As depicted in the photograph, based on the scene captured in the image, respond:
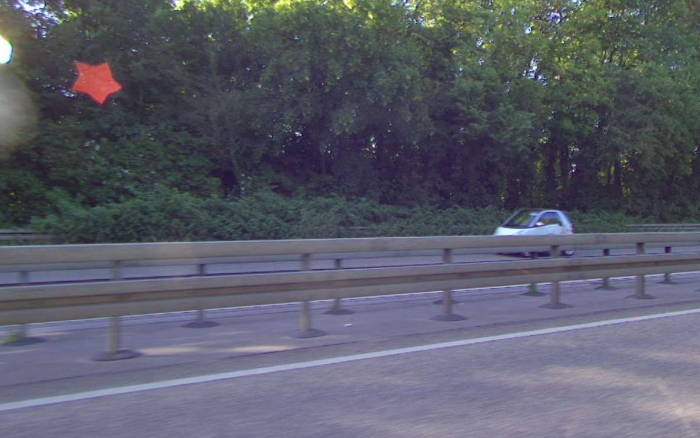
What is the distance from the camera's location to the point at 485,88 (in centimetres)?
2713

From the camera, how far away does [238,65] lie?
29238 mm

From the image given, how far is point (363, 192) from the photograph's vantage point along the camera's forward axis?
25.7 meters

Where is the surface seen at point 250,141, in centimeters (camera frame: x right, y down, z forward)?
(-400, -300, 2365)

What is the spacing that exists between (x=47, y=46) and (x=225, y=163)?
8802mm

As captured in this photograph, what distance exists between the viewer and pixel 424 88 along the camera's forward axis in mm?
26673

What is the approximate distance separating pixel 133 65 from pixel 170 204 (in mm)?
6245

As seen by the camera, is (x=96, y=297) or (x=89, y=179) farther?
(x=89, y=179)

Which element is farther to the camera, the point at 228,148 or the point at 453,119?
the point at 453,119

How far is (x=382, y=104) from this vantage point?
1035 inches

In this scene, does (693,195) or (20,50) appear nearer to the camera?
(20,50)

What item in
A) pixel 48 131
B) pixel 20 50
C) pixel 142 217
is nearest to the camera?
pixel 142 217

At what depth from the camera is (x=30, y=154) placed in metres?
21.7

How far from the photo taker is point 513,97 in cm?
2880

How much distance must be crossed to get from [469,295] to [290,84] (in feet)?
52.0

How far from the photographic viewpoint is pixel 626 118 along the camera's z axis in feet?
101

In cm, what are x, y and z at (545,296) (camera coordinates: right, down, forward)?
(308, 118, 914)

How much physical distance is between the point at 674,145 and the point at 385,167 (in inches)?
667

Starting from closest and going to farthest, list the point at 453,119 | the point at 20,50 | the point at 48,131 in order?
the point at 48,131, the point at 20,50, the point at 453,119

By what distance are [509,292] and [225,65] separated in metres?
27.9

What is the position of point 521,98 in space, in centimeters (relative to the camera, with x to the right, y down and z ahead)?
(868, -582, 2899)

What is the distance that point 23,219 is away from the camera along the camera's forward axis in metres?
21.5

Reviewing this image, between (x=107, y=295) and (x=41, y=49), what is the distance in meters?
21.7
